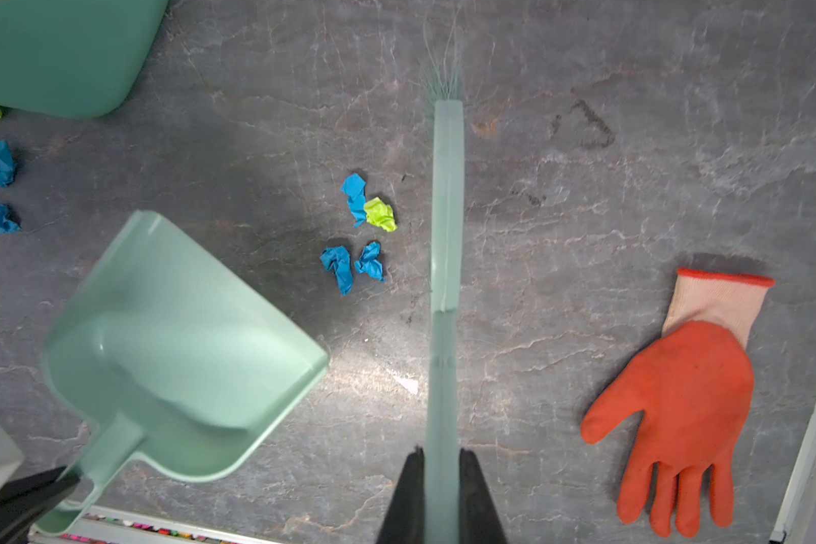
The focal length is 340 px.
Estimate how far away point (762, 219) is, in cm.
26.8
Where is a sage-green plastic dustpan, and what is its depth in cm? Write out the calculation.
Position in the image: (176, 360)
Opposite edges: (38, 526), (240, 279)
Size in pixels = √((240 - 38)² + (526 - 279)²) = 319 px
True size ≈ 20.3 cm
Depth = focal length · true size / size in pixels = 340 · 20.3 / 319 = 21.6 cm
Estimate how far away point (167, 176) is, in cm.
30.0
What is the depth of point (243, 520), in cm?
35.3
